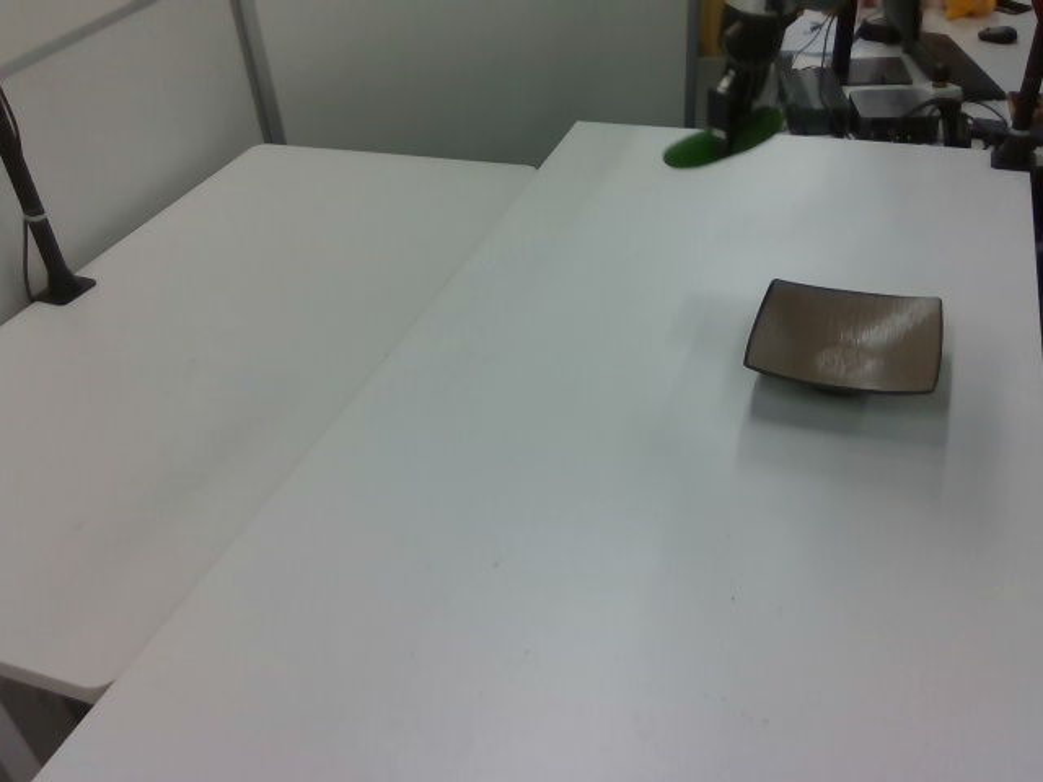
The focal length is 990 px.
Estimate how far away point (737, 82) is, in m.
1.140
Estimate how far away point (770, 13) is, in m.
1.079
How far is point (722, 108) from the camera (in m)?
1.146
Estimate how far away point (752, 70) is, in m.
1.163
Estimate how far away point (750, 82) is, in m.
1.153
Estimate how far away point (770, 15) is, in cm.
109.5
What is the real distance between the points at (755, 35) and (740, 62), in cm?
3.5
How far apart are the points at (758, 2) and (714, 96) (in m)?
0.111
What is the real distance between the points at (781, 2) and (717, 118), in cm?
15.0
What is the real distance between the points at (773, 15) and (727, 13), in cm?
5.4
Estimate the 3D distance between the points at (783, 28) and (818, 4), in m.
0.154
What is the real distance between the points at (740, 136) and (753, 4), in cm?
19.9
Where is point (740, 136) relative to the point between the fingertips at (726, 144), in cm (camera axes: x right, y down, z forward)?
1.9, -1.1, 0.5
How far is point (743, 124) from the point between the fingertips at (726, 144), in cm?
3.1
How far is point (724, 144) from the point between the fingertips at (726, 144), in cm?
3.4
